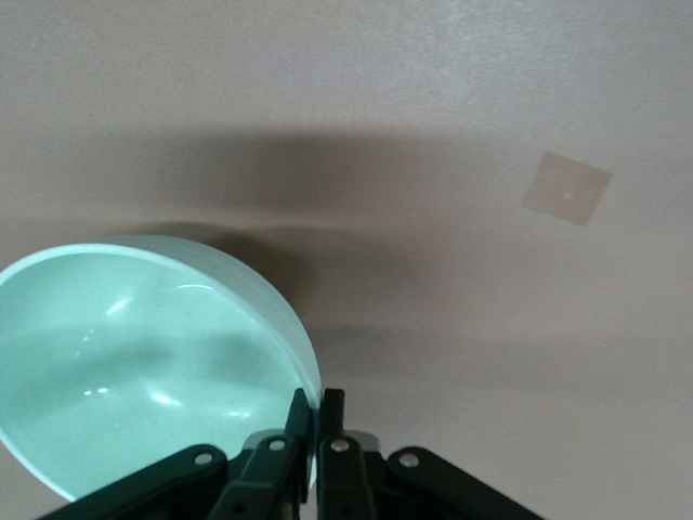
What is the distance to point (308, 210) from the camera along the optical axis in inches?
7.26

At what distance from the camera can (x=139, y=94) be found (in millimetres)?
172

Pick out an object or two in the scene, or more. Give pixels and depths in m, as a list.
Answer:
- green bowl (142,358): 0.186 m

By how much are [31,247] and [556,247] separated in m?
0.24

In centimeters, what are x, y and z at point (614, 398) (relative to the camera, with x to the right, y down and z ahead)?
(13.3, 6.8, 20.7)

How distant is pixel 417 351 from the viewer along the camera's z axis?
0.21 m

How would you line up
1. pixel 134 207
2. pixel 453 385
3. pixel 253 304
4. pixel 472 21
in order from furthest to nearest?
pixel 453 385 > pixel 134 207 > pixel 472 21 > pixel 253 304

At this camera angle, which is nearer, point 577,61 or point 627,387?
point 577,61

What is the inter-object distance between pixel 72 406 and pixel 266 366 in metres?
0.08

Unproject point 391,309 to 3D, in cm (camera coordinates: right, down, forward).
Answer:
(2.0, 2.2, 19.8)

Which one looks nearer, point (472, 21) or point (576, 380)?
point (472, 21)

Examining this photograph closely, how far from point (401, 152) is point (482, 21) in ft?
0.18

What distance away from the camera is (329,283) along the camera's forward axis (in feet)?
0.64

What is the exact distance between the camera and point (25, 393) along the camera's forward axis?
0.507 ft

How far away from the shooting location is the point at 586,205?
0.573ft

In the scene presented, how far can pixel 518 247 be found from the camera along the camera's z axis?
0.601 ft

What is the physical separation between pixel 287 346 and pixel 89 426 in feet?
0.34

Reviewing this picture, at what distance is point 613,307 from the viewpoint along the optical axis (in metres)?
0.19
